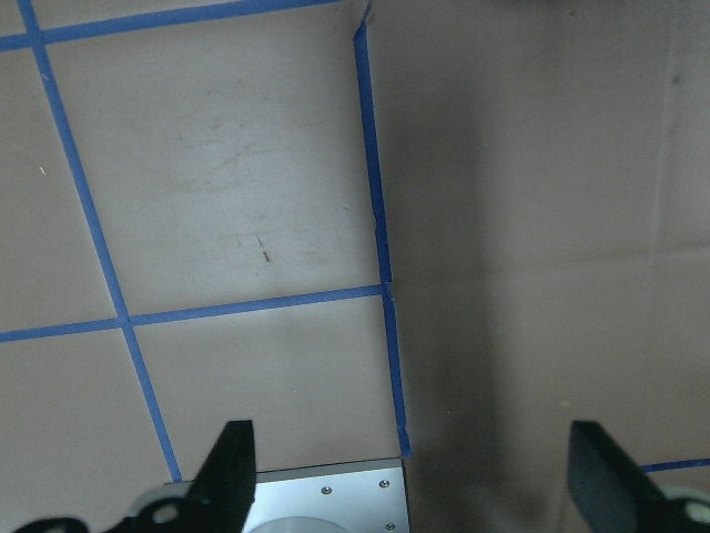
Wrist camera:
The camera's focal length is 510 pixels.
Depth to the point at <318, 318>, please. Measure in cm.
47.0

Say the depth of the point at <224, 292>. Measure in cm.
45.9

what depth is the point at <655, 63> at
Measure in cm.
39.9

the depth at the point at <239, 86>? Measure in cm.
39.7

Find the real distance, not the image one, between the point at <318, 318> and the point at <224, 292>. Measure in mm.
87

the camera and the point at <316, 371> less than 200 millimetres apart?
No.

